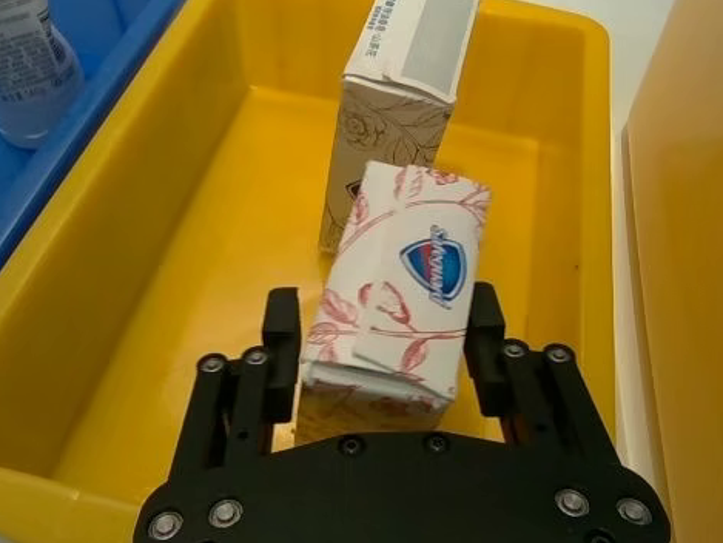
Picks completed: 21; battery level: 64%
Input: How far is the taller box at 395,102 from where the picture was taken, in cm? Round it. Answer in a sentence.
Output: The distance from the camera to the taller box at 395,102 is 18 centimeters.
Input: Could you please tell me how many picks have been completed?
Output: 21 picks have been completed.
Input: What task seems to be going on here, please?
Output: Picking up or placing a box.
Input: Does the shield-logo box at 401,279 lie beyond 6 centimeters of the camera?
Output: yes
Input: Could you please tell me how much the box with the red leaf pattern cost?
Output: Can't tell from the photo.
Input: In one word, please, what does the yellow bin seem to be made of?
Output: Plastic
